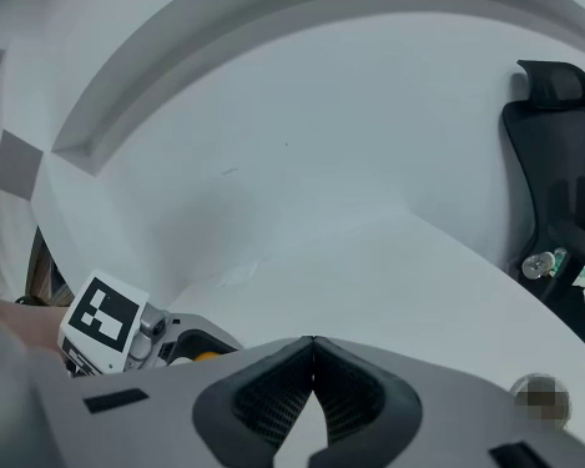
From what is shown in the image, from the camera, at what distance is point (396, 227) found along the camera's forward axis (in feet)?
1.43

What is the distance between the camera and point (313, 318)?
0.913 feet

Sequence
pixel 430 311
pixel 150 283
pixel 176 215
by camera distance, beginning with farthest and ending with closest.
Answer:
1. pixel 150 283
2. pixel 176 215
3. pixel 430 311

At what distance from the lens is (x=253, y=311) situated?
0.36 m

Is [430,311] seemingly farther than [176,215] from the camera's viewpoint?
No

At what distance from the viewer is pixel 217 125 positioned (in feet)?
1.56

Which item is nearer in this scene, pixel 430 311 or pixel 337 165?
pixel 430 311

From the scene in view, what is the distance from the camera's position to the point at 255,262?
589 mm

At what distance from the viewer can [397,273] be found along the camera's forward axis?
287 mm

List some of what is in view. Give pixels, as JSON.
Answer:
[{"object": "black office chair", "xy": [569, 197]}]

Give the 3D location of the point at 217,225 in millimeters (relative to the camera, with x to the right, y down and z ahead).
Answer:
(-233, -28, 579)

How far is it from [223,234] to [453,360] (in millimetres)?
608

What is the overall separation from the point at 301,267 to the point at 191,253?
41.9 centimetres

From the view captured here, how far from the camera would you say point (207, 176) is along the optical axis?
52.9 centimetres

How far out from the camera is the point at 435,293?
0.689ft

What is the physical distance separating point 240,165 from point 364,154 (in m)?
0.34

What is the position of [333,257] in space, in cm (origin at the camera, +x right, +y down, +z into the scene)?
(9.6, 5.6, 43.1)

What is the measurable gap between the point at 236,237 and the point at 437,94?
2.353 feet
